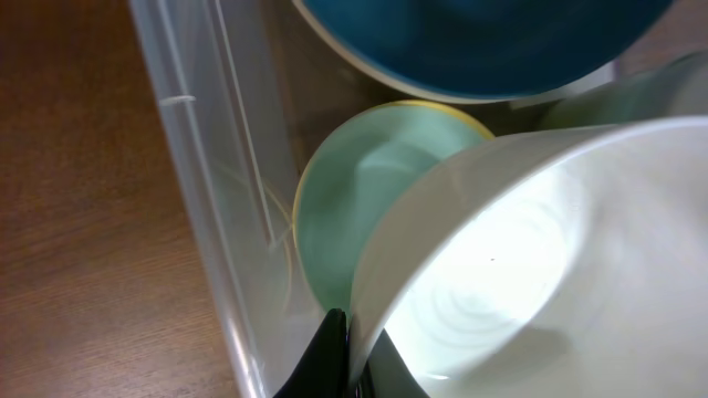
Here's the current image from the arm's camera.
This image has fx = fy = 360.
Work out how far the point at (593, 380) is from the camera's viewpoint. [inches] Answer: 5.2 in
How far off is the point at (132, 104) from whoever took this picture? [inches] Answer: 8.6 in
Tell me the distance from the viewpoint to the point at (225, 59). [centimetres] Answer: 21.9 cm
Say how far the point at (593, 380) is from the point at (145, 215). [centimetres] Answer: 25.1 cm
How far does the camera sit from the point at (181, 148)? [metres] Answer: 0.226 m
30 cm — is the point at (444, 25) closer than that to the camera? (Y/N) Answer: Y
